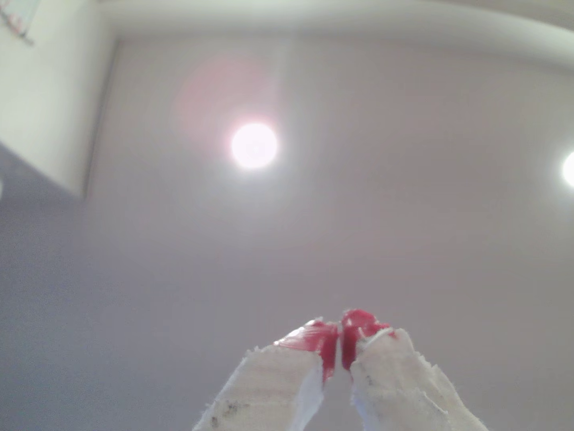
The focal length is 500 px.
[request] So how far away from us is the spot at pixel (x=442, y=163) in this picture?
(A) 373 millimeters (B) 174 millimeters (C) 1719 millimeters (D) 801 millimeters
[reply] D
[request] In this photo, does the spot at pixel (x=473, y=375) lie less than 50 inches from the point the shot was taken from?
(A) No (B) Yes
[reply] B
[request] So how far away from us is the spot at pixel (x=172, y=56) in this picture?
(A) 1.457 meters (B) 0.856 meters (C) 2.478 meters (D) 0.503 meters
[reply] B
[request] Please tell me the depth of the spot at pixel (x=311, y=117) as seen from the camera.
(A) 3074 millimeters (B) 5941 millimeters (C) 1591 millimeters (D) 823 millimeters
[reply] D
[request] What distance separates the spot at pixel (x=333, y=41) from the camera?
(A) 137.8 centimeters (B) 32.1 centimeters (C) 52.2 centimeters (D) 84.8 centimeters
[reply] D
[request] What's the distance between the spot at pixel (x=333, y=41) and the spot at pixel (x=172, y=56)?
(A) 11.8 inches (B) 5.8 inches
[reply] A
